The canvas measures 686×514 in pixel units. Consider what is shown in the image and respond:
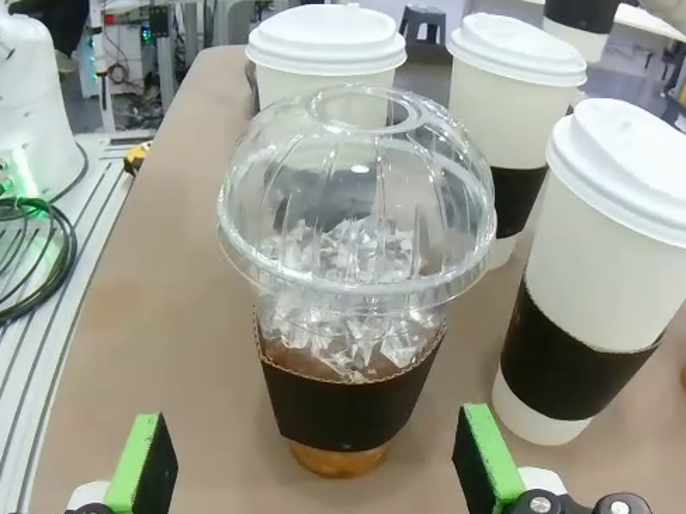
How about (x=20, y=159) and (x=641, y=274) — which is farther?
(x=20, y=159)

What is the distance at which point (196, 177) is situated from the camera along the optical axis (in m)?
0.447

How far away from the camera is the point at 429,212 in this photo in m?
0.138

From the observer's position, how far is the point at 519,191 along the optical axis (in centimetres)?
31.6

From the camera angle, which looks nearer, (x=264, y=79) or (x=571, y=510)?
(x=571, y=510)

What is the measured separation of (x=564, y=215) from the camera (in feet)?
0.587

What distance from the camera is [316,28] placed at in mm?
254

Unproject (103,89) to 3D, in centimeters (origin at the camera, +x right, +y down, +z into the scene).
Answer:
(-114.4, -79.6, 215.1)

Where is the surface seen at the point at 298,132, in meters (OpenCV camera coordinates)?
(-0.013, -0.035, 0.141)

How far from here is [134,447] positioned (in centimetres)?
10.3

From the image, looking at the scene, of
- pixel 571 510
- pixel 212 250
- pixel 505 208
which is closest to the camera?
pixel 571 510

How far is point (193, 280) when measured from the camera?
342 millimetres

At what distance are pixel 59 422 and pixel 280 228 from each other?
20.3 centimetres

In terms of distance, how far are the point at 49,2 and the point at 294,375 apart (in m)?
2.802

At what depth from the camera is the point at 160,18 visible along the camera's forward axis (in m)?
1.994

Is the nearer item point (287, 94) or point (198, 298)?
point (287, 94)

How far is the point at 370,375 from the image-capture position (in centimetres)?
16.9

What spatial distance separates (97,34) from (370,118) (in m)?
2.325

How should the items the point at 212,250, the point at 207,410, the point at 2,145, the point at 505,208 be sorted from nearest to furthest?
the point at 207,410, the point at 505,208, the point at 212,250, the point at 2,145

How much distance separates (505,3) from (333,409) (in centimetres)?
173.9

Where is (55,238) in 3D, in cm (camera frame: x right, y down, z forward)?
(-37.2, -2.5, 58.7)

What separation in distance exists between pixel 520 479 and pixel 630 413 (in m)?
0.224

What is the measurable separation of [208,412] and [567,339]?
18.5cm
